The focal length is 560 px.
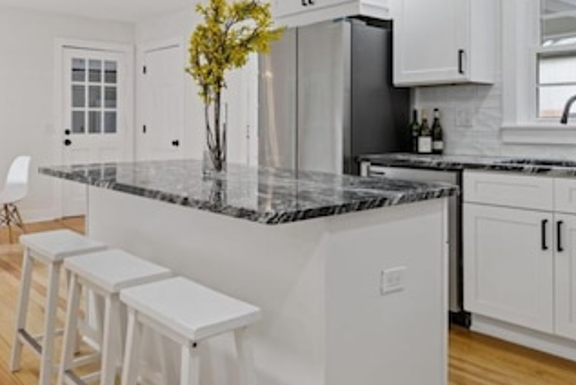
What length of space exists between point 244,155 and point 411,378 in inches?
154

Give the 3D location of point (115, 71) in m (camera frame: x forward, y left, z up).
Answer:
(6.73, 2.14, 1.50)

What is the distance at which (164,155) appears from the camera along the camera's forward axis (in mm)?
6587

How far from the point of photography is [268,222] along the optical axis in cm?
146

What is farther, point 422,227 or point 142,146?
point 142,146

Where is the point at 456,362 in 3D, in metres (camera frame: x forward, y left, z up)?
(2.84, -0.79, -0.78)

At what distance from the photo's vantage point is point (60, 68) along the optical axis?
20.3 feet

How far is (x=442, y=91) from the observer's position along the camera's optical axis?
3.82 m

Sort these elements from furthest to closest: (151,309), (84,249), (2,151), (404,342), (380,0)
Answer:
(2,151), (380,0), (84,249), (404,342), (151,309)

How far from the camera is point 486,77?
3483mm

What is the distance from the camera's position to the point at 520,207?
2893mm

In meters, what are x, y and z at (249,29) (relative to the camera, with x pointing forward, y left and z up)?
(2.45, 0.17, 0.73)

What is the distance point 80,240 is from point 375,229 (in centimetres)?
136

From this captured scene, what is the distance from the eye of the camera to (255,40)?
239 centimetres

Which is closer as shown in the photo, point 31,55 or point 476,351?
point 476,351

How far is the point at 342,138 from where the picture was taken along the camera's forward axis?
355 centimetres

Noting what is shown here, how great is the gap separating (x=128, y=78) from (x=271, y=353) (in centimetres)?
570

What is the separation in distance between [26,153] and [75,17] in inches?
65.6

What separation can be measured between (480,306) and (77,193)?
4869 millimetres

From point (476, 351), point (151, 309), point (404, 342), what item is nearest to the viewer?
point (151, 309)

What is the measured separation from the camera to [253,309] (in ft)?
5.33

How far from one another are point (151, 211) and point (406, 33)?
7.09 feet

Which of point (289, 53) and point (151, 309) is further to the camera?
point (289, 53)
